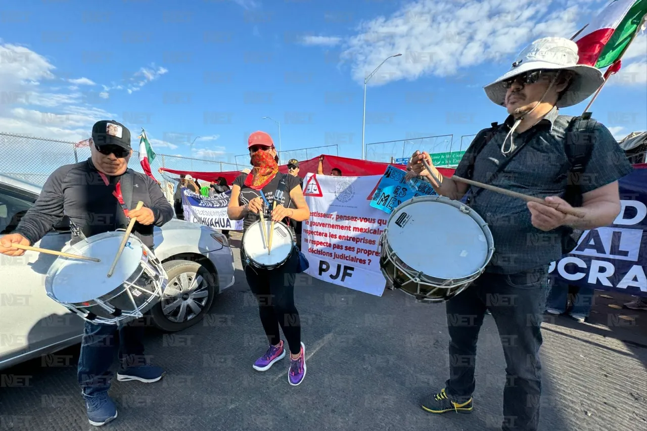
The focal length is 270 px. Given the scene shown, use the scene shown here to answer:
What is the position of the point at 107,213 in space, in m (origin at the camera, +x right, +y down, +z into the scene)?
(-1.53, -0.01, 1.94)

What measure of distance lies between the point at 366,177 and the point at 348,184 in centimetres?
31

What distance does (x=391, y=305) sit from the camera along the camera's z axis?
370 cm

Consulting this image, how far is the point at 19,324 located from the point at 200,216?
19.0ft

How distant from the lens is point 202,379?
234 cm

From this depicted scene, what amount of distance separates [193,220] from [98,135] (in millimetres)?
6552

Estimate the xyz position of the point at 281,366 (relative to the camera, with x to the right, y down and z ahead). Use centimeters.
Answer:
(-38, 138, 250)

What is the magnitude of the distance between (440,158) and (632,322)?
70.6ft

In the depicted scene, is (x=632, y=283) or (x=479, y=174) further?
(x=632, y=283)

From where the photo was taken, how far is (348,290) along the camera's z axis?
13.7 ft

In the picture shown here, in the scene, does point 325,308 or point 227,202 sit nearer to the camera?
point 325,308

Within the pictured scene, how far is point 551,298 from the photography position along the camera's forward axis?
358 centimetres

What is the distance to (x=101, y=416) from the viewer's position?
1.90m

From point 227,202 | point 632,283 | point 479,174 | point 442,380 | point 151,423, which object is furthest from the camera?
point 227,202

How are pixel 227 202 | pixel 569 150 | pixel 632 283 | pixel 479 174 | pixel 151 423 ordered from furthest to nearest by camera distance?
1. pixel 227 202
2. pixel 632 283
3. pixel 151 423
4. pixel 479 174
5. pixel 569 150

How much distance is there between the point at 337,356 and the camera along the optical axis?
8.66ft

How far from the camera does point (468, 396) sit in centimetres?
199

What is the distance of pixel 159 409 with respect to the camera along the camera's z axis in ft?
6.74

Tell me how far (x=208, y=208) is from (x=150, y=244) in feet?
18.2

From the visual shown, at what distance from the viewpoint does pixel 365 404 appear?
6.86 feet

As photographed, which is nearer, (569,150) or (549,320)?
(569,150)

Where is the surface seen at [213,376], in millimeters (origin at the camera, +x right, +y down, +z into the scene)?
(-957, 1399, 2379)

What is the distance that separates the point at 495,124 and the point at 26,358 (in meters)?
3.69
